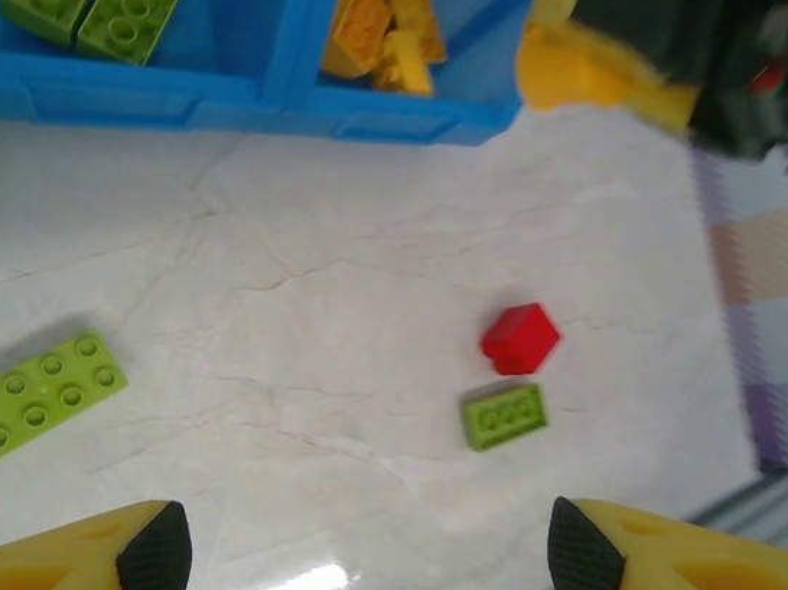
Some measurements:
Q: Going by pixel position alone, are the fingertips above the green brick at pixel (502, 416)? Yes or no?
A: no
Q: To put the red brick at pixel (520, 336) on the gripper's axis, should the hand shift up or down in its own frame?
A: down
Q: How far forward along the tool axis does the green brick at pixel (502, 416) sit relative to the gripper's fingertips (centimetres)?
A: 24.3cm
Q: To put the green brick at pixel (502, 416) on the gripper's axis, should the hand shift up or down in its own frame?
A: down
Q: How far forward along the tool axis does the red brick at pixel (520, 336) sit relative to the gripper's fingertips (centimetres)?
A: 25.8cm
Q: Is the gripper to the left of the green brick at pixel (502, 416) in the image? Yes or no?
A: yes
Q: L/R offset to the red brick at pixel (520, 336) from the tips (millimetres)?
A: right 102mm
